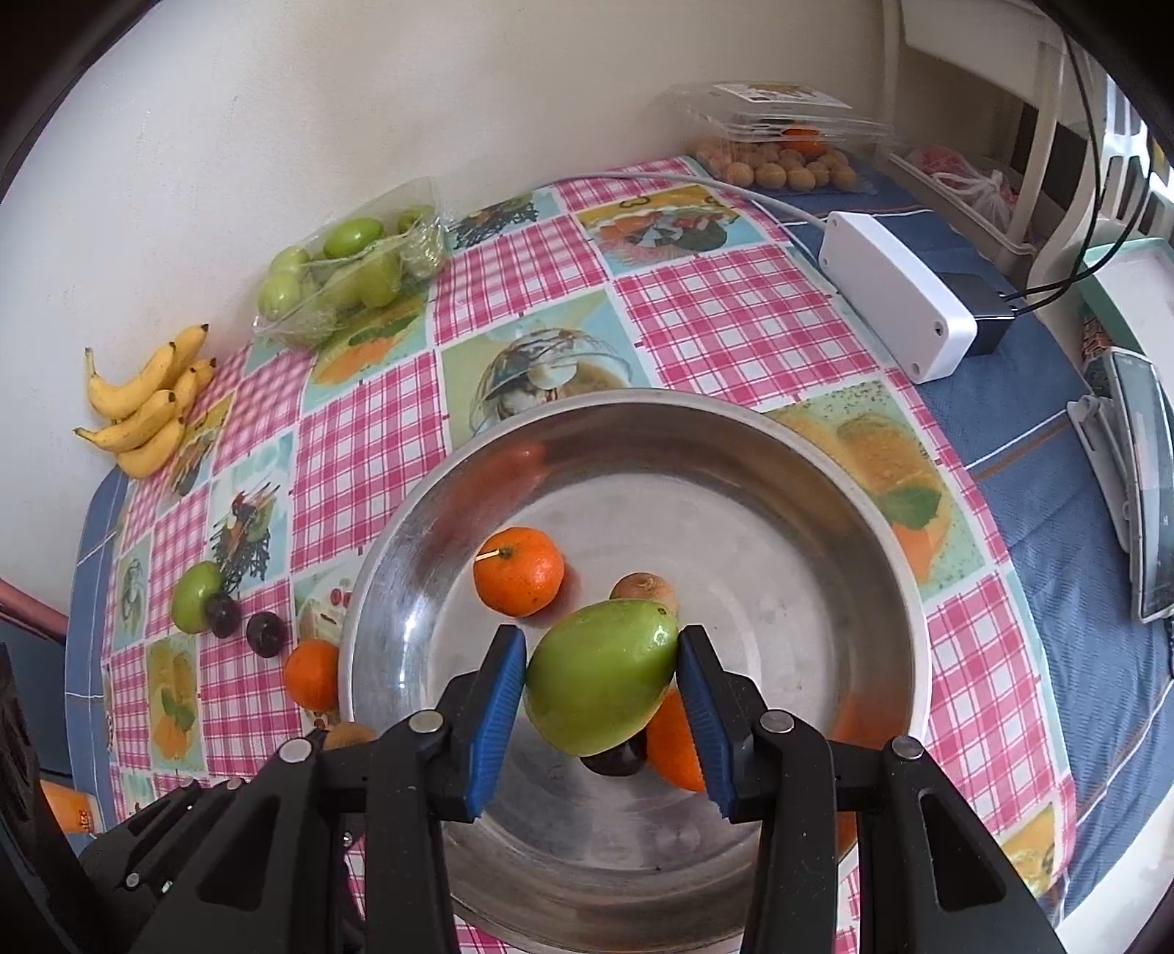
The real width of the green mango at 601,671 is roughly 38 millimeters.
The green mango at 601,671 has a depth from the camera of 114 millimeters.
The metal plate appears at a camera distance of 197 millimeters.
